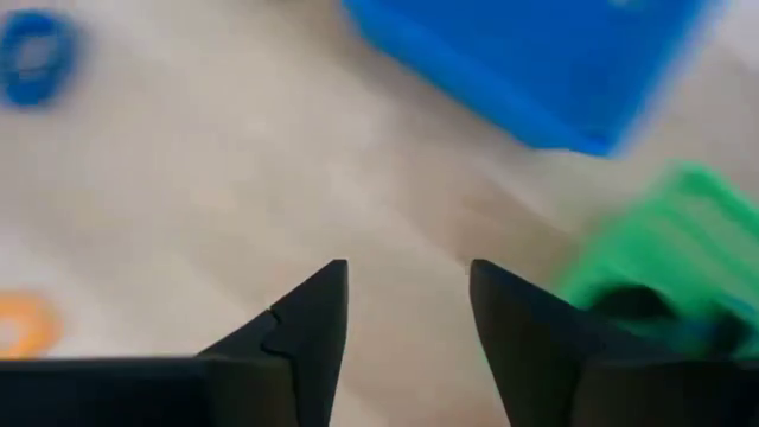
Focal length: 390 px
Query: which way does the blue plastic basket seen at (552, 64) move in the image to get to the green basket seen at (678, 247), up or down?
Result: down
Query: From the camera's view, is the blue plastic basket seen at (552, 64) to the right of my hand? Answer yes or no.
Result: Yes.
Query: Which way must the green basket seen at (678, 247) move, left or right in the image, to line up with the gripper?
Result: left
